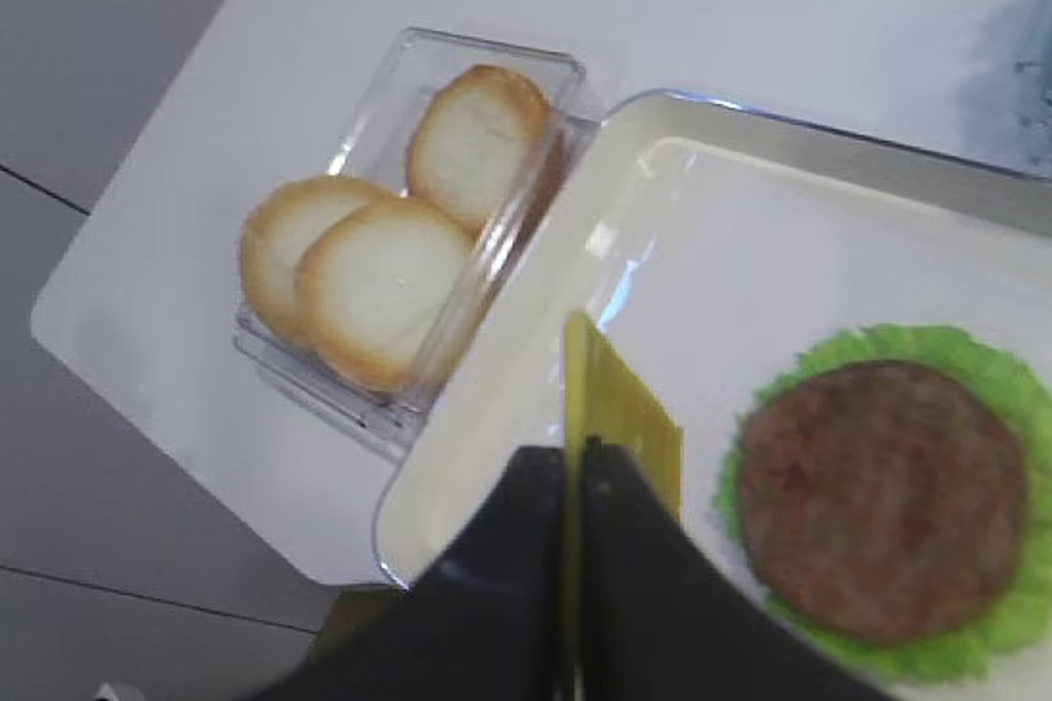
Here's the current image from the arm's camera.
Would the brown patty make it through a 40mm-wide passage? Answer yes or no.

No

Range to the brown patty?

300mm

